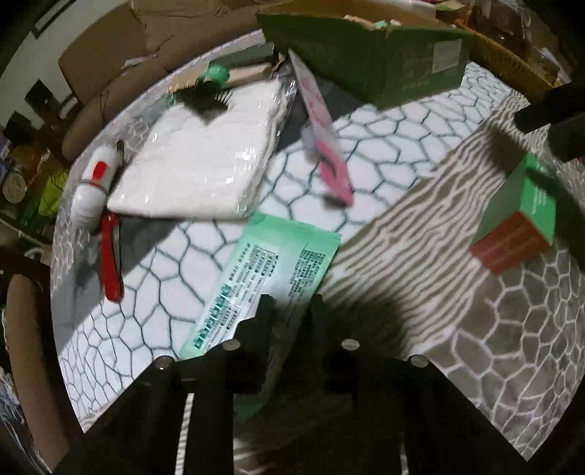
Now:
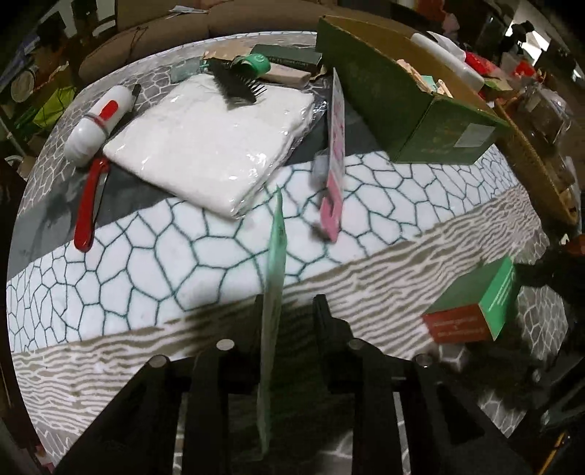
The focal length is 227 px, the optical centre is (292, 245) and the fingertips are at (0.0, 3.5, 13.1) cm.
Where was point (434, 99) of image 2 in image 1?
[387, 33]
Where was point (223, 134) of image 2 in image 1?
[208, 148]
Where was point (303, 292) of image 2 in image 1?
[337, 264]
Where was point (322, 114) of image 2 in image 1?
[295, 94]
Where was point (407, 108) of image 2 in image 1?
[367, 54]
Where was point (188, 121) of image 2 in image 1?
[172, 150]
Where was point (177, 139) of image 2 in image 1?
[168, 170]
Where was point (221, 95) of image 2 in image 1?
[194, 117]
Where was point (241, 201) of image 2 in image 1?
[243, 197]
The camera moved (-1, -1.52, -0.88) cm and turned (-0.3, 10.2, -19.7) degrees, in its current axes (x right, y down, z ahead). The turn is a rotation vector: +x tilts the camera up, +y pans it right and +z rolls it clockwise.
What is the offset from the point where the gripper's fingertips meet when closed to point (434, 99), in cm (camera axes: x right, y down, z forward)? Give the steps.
Match in image 1: (387, 33)
Lens distortion: too large to triangulate
Depth by eye ≈ 12.1 cm
Right of the camera ≈ 11.0 cm
Down from the camera ≈ -11.2 cm
Offset = (right, down, depth) − fingertips = (11.0, -11.2, 12.1) − (0.0, 3.5, 13.1) = (11.0, -14.7, -1.0) cm
Would closing now pinch that exact spot? no
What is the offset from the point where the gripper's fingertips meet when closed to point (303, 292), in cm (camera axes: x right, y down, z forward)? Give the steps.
Match in image 1: (337, 264)
Lens distortion: small
With the camera's turn undone = (337, 264) rotated by (0.3, -10.2, 19.7) degrees = (288, 270)
Disparity in y = 270 − 292 = -22 px
Pixels from centre = 270 − 245 = 25 px
Depth = (focal length × move down − pixels from centre × move ahead) / disparity = (227 × (-1.52) − 25 × (-0.88)) / (-22) = (-345.04 − (-22)) / (-22) = -323.04 / (-22) = 14.7 cm
Right of the camera = (x − centre x) × depth / focal length = (303 − 292) × 14.7 / 227 = 0.7 cm
Down from the camera = (y − centre y) × depth / focal length = (292 − 245) × 14.7 / 227 = 3.0 cm
Offset = (right, down, depth) − fingertips = (0.7, 3.0, 14.7) − (0.0, 3.5, 13.1) = (0.7, -0.5, 1.6) cm
Would closing now pinch that exact spot? no
